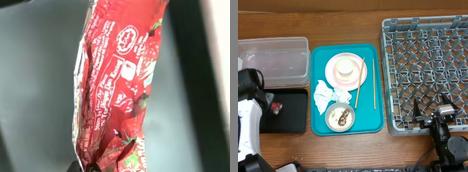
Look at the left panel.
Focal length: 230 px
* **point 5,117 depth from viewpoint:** 166 mm
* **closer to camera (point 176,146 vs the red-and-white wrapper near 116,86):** The red-and-white wrapper near 116,86
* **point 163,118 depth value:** 189 mm
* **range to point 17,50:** 165 mm
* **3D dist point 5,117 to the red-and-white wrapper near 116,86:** 110 mm
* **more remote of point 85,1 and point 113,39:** Point 85,1
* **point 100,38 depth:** 97 mm
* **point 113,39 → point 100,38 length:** 6 mm
